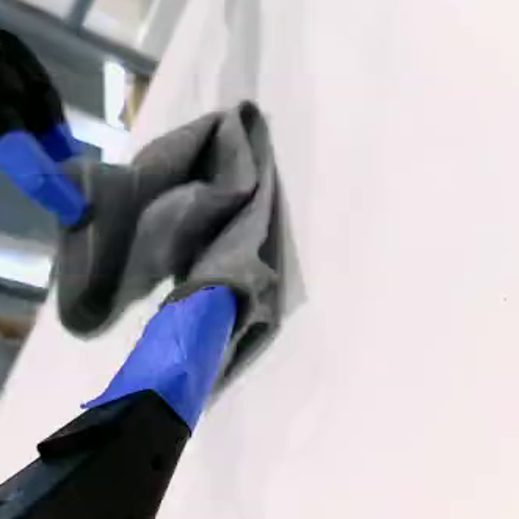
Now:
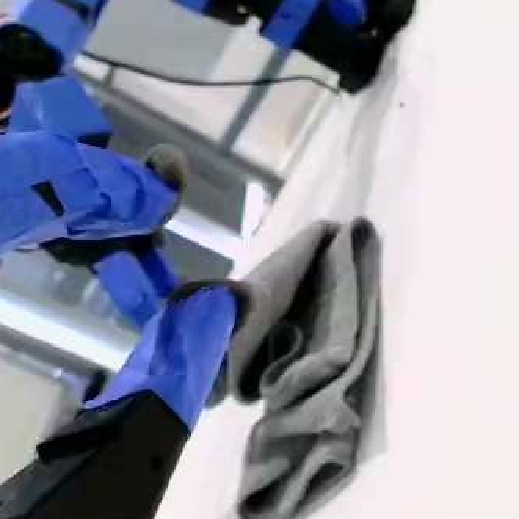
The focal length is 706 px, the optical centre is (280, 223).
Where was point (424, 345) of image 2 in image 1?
[332, 209]
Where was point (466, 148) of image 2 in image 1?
[353, 14]
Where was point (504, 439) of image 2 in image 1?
[417, 283]
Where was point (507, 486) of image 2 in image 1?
[423, 322]
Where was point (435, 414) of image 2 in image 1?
[350, 270]
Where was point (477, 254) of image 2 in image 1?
[375, 119]
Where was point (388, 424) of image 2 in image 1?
[306, 284]
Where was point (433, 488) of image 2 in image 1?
[356, 333]
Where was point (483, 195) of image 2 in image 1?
[376, 60]
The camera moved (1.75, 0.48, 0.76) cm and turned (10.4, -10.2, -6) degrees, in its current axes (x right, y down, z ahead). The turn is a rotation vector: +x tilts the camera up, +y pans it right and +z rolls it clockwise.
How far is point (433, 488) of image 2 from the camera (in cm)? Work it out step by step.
In image 1: (356, 333)
Lens distortion: small
With the camera's turn undone = (356, 333) rotated by (-10.4, 10.2, 6) degrees = (474, 491)
Shift in x = 474 - 433 = 41 px
Pixels from centre = 474 - 280 = 194 px
Depth = (focal length * move right - pixels from centre * move ahead) / shift = (706 * 1.75 - 194 * 0.76) / 41 = (1235.5 - 147.44) / 41 = 1088.06 / 41 = 26.5 cm
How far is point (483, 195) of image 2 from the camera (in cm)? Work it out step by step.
In image 1: (376, 60)
Lens distortion: small
With the camera's turn undone = (376, 60) rotated by (-10.4, 10.2, 6) degrees = (515, 205)
Shift in x = 515 - 483 = 32 px
Pixels from centre = 515 - 280 = 235 px
Depth = (focal length * move right - pixels from centre * move ahead) / shift = (706 * 1.75 - 235 * 0.76) / 32 = (1235.5 - 178.6) / 32 = 1056.9 / 32 = 33.0 cm
